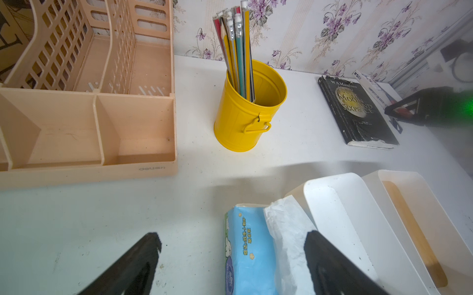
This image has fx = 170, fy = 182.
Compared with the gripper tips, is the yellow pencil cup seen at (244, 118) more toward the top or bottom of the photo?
top
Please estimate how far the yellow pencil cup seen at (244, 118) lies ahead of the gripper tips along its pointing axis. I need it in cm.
16.4
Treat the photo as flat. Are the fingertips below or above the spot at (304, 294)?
above
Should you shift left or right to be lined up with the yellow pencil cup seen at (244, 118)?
right
